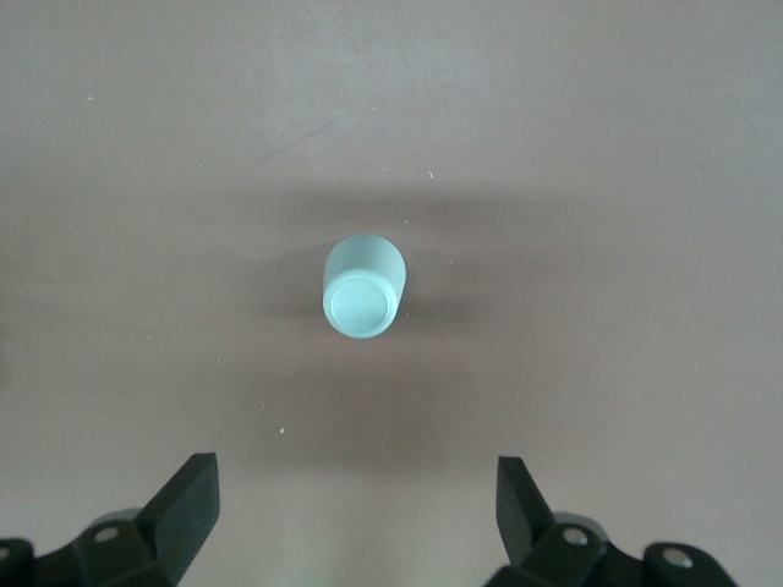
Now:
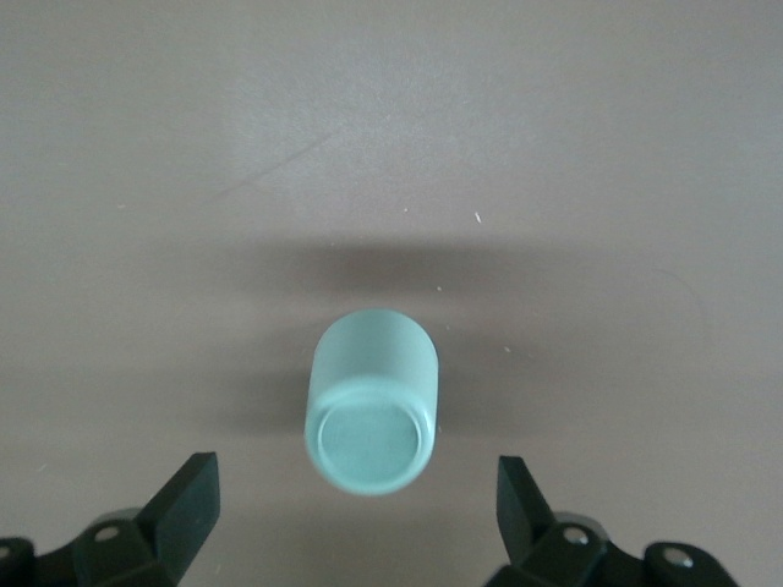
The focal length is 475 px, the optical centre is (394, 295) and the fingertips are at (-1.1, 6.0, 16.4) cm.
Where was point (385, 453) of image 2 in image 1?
[368, 313]
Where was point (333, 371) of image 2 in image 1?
[338, 268]
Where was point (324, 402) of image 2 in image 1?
[334, 284]
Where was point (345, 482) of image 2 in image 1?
[344, 330]
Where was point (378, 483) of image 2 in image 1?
[364, 332]
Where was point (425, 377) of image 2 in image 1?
[395, 273]
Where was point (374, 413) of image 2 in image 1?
[362, 289]
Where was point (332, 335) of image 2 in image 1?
[337, 249]
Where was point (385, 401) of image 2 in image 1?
[369, 283]
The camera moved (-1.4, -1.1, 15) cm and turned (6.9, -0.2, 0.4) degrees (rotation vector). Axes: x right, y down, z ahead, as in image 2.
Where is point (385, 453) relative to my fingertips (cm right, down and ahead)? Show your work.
In image 1: (368, 313)
Lens distortion: small
Corrected for the turn = (368, 313) rotated by (-6.9, 0.2, -0.4) degrees = (370, 371)
Disparity in y = 371 - 453 = -82 px
Pixels from centre = 371 - 295 = 76 px
Depth = (focal length * move down - pixels from centre * move ahead) / disparity = (475 * (-1.1) - 76 * 15) / (-82) = (-522.5 - 1140) / (-82) = -1662.5 / (-82) = 20.3 cm
Right of the camera = (x - centre x) * depth / focal length = (385 - 394) * 20.3 / 475 = -0.4 cm
Down from the camera = (y - centre y) * depth / focal length = (453 - 295) * 20.3 / 475 = 6.8 cm
From the fingertips = (right, down, depth) - fingertips = (-0.4, 6.8, 20.3) - (-1.1, 6.0, 16.4) = (0.7, 0.8, 3.9) cm
Between the fingers? no
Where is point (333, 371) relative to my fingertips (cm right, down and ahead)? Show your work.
In image 1: (338, 268)
Lens distortion: small
Corrected for the turn = (338, 268) rotated by (-6.9, 0.2, -0.4) degrees = (340, 326)
Disparity in y = 326 - 371 = -45 px
Pixels from centre = 326 - 295 = 31 px
Depth = (focal length * move down - pixels from centre * move ahead) / disparity = (475 * (-1.1) - 31 * 15) / (-45) = (-522.5 - 465) / (-45) = -987.5 / (-45) = 21.9 cm
Right of the camera = (x - centre x) * depth / focal length = (333 - 394) * 21.9 / 475 = -2.8 cm
Down from the camera = (y - centre y) * depth / focal length = (371 - 295) * 21.9 / 475 = 3.5 cm
From the fingertips = (right, down, depth) - fingertips = (-2.8, 3.5, 21.9) - (-1.1, 6.0, 16.4) = (-1.7, -2.5, 5.5) cm
Between the fingers? no
